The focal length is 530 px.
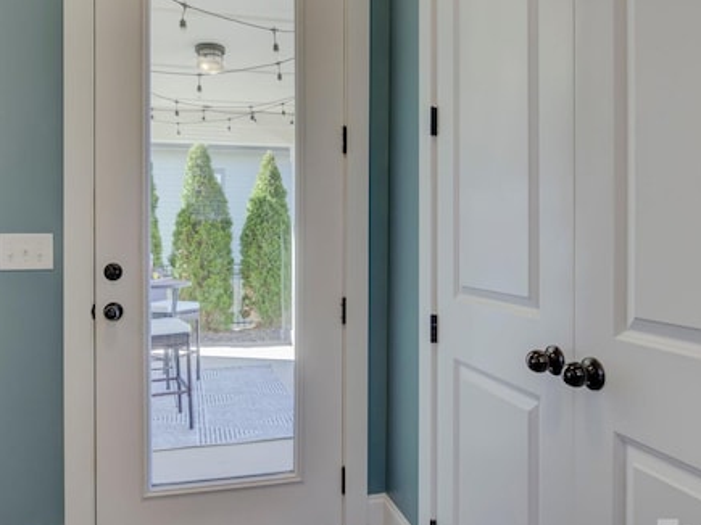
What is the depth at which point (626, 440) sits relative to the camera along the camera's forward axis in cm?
102

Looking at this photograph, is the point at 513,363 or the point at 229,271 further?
the point at 229,271

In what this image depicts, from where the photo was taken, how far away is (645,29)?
0.92m

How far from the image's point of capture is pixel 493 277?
1375mm

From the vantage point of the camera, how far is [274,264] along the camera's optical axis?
197 centimetres

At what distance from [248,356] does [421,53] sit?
122 cm

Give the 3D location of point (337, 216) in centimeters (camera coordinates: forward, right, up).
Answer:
(198, -5, 18)

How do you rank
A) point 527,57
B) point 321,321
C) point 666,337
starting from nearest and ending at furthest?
point 666,337 → point 527,57 → point 321,321

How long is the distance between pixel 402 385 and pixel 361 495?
469 millimetres

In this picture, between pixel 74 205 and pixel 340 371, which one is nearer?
pixel 74 205

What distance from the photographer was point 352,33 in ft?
6.32

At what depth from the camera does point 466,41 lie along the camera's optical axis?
4.75ft

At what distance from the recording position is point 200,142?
1829 millimetres

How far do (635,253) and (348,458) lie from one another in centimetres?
141

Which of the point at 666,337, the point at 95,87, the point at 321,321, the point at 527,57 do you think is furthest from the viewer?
the point at 321,321

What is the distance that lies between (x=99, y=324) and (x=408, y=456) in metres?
1.17

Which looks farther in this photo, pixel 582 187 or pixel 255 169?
pixel 255 169

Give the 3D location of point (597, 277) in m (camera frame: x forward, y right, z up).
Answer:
(1.05, 0.47, -0.03)

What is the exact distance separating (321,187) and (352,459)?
1035 mm

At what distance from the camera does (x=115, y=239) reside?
174cm

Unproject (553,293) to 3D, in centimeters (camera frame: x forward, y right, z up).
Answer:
(117, 43, -6)

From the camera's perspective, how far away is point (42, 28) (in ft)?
5.35

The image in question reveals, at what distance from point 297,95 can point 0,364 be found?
1376mm
